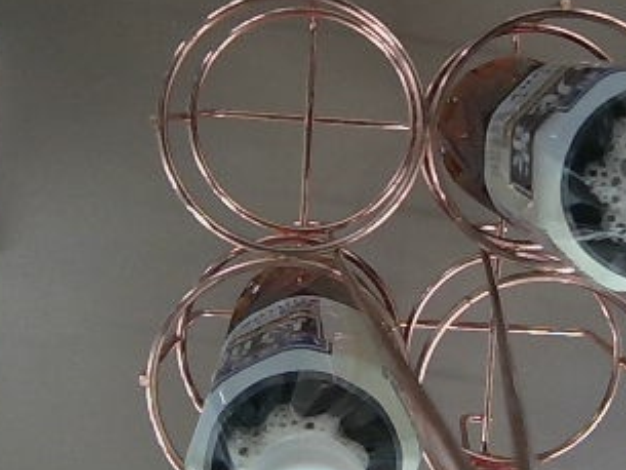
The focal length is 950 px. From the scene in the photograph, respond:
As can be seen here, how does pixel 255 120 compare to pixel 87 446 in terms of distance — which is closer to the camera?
pixel 255 120

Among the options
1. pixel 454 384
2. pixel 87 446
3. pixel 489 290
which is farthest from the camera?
pixel 87 446

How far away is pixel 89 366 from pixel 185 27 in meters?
0.20

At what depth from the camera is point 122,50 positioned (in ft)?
1.68

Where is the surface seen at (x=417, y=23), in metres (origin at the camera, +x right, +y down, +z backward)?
(0.053, -0.108, -0.482)

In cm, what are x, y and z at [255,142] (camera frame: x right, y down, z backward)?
(-3.0, -4.9, -50.9)

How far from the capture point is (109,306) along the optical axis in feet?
1.78

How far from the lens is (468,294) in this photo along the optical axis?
19.80 inches

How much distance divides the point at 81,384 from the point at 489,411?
0.751 feet

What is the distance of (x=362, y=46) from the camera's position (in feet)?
1.60

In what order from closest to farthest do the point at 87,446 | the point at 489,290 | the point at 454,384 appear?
the point at 489,290
the point at 454,384
the point at 87,446

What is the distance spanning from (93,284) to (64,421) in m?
0.08

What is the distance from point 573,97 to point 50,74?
0.32 meters

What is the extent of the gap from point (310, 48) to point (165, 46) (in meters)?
0.08

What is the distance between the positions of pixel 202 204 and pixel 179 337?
74 millimetres

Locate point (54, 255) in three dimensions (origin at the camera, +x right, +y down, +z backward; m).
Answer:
(-0.142, 0.011, -0.543)

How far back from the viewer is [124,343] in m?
0.55

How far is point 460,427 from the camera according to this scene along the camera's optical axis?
515mm

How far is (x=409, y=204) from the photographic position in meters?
0.50

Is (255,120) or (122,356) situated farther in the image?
(122,356)

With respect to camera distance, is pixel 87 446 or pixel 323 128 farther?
pixel 87 446

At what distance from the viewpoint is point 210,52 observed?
1.645 feet

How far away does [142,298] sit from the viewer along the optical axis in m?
0.54
